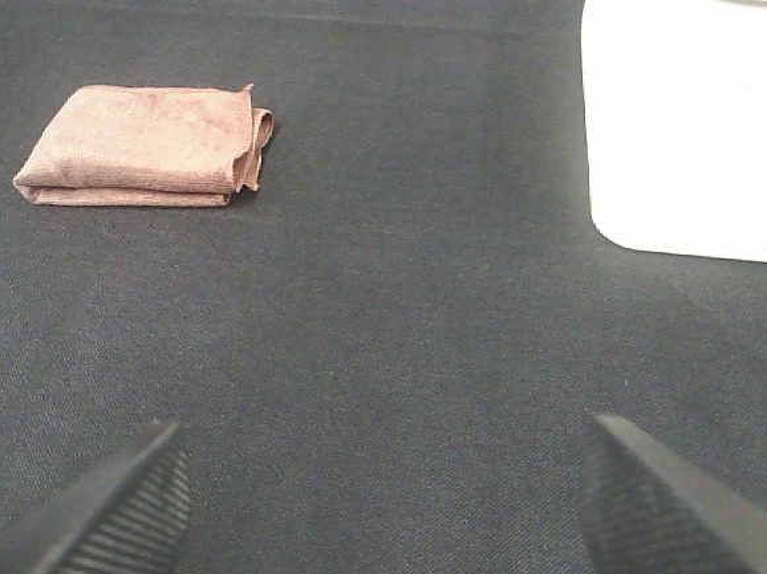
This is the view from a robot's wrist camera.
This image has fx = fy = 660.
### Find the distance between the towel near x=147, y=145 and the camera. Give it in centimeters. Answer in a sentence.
The towel near x=147, y=145 sits 51.6 centimeters from the camera.

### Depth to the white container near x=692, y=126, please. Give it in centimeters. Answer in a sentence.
The z-distance from the camera to the white container near x=692, y=126 is 55.3 centimeters.

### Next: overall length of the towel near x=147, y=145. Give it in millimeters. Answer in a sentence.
The physical length of the towel near x=147, y=145 comes to roughly 174 millimeters.

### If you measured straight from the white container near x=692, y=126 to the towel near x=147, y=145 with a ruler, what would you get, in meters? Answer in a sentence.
As the crow flies, the white container near x=692, y=126 to the towel near x=147, y=145 is 0.439 meters.

